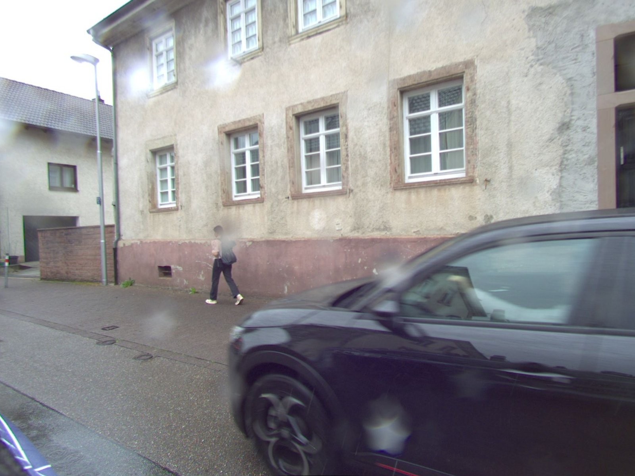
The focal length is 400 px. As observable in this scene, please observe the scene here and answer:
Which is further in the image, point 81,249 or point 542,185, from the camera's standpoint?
point 81,249

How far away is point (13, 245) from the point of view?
59.6 ft

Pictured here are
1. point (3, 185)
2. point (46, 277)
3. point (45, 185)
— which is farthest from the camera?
point (45, 185)

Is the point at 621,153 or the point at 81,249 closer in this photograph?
the point at 621,153

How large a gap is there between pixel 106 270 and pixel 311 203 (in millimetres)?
7621

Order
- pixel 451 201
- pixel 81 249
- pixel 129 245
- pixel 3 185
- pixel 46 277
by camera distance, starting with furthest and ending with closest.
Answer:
pixel 3 185 → pixel 46 277 → pixel 81 249 → pixel 129 245 → pixel 451 201

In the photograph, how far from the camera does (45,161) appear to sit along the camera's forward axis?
63.3 ft

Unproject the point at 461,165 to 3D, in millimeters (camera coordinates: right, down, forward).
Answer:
(2326, -1137, 6351)

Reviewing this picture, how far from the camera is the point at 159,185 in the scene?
10.4 metres

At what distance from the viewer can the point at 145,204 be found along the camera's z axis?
34.4ft

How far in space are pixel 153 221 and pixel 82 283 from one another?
410 centimetres

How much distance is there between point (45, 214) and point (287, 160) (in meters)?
17.1

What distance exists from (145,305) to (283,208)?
3457 millimetres

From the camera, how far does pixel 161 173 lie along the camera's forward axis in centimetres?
1053

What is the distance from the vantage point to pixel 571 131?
4906 millimetres

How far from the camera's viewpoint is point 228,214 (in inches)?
340

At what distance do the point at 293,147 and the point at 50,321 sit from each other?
209 inches

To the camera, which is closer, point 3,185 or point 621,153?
point 621,153

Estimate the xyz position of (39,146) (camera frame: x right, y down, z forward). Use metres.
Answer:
(-13.23, -4.27, 19.12)

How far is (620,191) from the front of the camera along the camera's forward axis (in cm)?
464

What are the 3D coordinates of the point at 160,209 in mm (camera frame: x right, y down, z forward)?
(-3931, -693, 10025)

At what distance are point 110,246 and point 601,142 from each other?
38.7ft

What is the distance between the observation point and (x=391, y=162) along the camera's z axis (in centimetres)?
634
